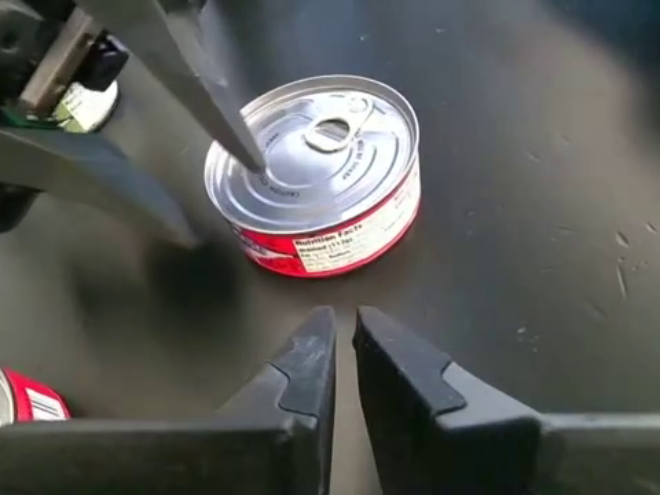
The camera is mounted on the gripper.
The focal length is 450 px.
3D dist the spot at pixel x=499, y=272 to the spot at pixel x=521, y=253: 1.1 cm
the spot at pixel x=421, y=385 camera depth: 6.7 cm
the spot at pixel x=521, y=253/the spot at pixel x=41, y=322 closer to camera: the spot at pixel x=521, y=253
